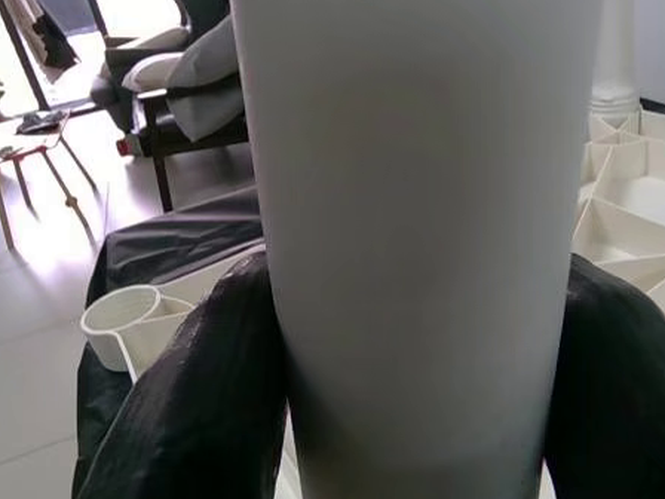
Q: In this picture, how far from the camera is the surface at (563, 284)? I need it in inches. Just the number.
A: 2.5
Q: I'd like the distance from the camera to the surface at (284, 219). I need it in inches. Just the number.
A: 2.5
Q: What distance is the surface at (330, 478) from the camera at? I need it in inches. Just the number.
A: 3.0
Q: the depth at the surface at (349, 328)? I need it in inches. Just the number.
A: 2.5
